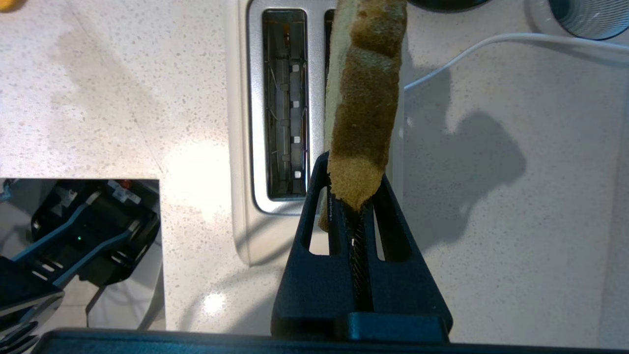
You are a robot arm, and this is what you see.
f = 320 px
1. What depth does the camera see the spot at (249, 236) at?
Its depth is about 21.8 cm.
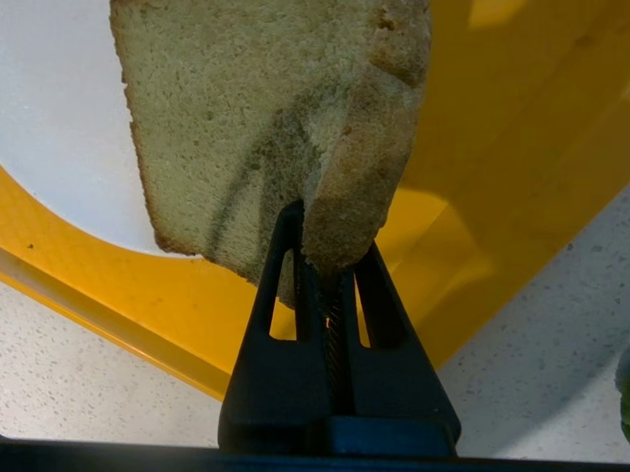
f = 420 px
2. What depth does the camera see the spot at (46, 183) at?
Its depth is about 19.1 cm.
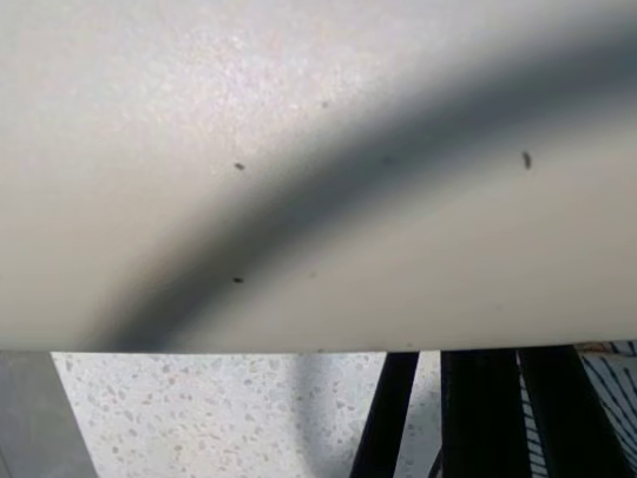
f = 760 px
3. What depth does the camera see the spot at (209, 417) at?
Its depth is about 28.5 cm.
